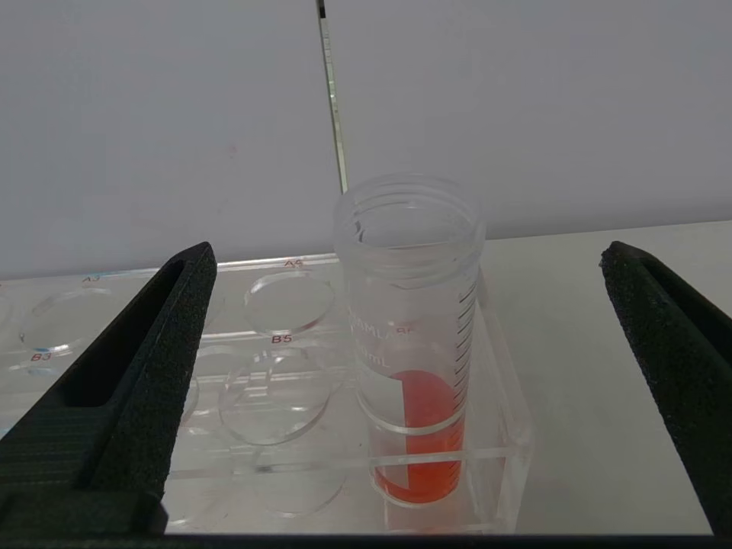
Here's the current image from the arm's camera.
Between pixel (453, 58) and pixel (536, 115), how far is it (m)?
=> ~0.057 m.
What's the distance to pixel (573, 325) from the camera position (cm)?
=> ~24.7 cm.
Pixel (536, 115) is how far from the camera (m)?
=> ~0.264 m.
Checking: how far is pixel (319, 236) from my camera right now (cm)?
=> ~30.5 cm.
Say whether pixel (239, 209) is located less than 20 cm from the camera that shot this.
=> Nope.
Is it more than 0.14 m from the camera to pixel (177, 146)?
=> Yep.
